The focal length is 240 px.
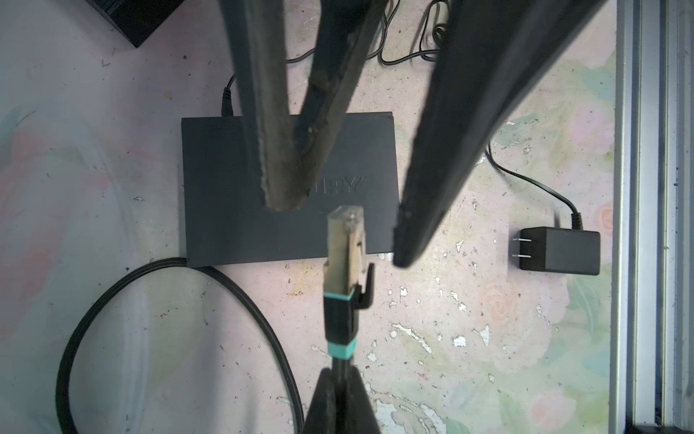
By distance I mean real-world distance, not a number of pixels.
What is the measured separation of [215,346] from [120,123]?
0.181 metres

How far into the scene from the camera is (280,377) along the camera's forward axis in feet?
0.642

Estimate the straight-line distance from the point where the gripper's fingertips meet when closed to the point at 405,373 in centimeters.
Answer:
13.2

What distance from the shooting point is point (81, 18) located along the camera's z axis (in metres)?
0.191

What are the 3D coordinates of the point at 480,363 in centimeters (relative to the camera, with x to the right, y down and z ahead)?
(12.2, 10.0, 20.6)

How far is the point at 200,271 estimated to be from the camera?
189 mm

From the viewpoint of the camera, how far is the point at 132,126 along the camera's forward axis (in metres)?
0.192

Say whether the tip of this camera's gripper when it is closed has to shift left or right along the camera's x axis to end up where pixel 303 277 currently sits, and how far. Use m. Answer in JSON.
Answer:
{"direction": "left", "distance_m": 0.027}

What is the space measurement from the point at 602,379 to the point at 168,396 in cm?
36.7

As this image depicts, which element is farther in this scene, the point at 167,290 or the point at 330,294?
the point at 167,290

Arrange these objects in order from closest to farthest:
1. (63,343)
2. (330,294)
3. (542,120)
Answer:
(330,294) → (63,343) → (542,120)

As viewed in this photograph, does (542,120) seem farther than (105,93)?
Yes

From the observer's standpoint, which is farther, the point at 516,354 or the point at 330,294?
the point at 516,354

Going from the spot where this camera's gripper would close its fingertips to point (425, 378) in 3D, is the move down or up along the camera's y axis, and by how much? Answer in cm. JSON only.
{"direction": "down", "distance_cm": 5.9}

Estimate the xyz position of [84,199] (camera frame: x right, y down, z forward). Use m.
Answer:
(-0.195, -0.028, 0.187)

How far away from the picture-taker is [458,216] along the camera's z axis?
209 millimetres

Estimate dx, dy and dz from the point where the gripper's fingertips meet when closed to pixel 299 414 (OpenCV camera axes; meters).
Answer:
(-0.029, 0.081, 0.099)

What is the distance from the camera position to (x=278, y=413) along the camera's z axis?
19.6cm

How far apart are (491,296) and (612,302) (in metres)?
0.113

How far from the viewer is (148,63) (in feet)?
0.641

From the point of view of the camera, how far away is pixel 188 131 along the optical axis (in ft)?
0.601

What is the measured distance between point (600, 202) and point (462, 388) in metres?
0.197

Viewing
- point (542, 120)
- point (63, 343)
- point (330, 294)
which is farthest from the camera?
point (542, 120)

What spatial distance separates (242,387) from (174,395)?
0.052 m

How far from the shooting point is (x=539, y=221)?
0.696ft

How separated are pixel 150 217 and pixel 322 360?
0.173 meters

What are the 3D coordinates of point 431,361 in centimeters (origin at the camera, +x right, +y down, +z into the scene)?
(7.8, 9.7, 20.3)
